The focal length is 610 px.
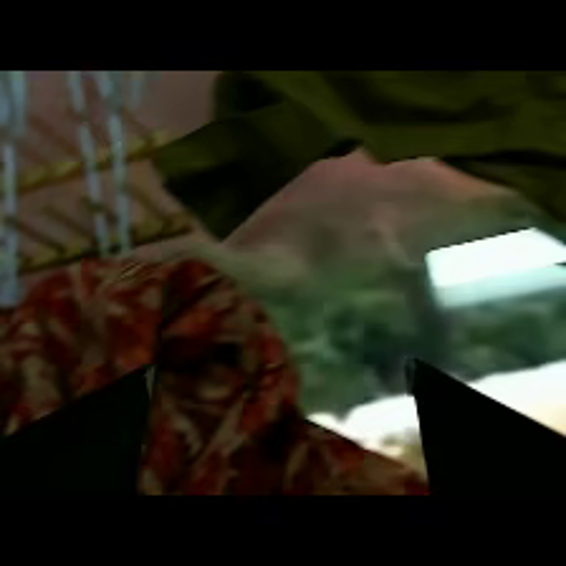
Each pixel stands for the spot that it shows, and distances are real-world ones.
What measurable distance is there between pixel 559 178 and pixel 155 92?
0.35 meters

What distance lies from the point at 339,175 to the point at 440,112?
0.305ft

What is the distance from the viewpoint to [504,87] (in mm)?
482

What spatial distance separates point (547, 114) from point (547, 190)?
66 millimetres

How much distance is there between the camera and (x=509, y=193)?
457 mm

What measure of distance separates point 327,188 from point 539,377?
21.4 cm

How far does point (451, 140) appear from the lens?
480mm

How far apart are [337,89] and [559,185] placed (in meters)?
0.19

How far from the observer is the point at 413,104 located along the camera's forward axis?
487 mm

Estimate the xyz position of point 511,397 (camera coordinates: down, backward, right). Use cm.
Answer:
(7.0, -40.3, 16.4)

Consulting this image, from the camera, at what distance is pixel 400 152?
0.48 meters

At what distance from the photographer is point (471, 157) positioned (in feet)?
1.56

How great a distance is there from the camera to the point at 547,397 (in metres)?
0.40

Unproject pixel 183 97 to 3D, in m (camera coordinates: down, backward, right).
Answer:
(-0.177, -0.548, -0.073)

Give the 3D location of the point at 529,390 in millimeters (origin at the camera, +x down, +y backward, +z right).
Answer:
(65, -404, 177)

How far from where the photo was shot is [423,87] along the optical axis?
0.49 meters

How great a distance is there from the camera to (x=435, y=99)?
0.48 m

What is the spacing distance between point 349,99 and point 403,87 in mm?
43
